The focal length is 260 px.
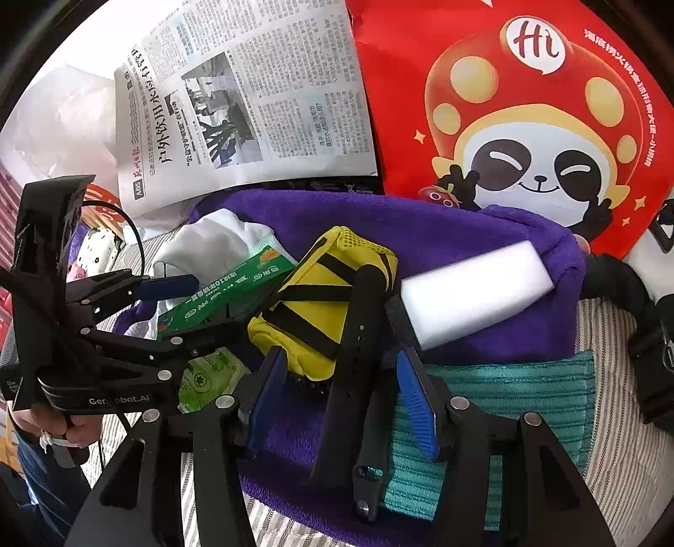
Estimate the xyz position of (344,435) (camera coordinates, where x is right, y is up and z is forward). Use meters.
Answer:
(0.001, -0.081, 0.123)

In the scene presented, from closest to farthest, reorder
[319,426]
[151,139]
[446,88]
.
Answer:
[446,88] → [319,426] → [151,139]

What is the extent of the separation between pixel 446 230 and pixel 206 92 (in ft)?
0.720

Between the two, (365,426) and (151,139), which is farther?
(151,139)

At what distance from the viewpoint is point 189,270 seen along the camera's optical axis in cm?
18.6

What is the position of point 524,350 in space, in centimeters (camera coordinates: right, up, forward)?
(11.5, -4.1, 13.0)

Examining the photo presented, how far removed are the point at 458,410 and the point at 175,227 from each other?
0.370m

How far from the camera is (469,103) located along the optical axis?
0.105m

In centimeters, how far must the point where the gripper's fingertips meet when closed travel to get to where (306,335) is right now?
2.8

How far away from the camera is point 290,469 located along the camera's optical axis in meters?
0.129

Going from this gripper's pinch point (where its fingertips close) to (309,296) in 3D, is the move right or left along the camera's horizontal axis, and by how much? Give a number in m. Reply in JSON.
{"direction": "left", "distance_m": 0.021}

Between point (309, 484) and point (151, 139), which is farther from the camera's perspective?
point (151, 139)

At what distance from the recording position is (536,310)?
0.134 metres

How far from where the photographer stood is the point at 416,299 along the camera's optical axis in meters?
0.117

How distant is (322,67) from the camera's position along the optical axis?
11.7cm

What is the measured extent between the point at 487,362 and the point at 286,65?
8.96 inches

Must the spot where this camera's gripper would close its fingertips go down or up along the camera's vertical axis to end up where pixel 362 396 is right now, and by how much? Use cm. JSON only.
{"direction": "down", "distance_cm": 2.4}

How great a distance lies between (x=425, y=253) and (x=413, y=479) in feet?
0.473

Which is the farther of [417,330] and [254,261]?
[254,261]

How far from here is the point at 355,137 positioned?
0.517 feet

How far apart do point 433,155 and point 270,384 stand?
15.9cm

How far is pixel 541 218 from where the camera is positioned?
0.128 meters

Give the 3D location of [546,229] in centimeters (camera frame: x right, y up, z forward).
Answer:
(13.2, 3.6, 12.7)

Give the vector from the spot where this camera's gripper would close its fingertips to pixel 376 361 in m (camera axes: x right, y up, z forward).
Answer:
(0.018, -0.006, 0.012)

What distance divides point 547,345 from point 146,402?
217mm

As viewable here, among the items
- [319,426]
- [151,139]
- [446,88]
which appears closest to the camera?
[446,88]

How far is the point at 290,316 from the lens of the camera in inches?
6.04
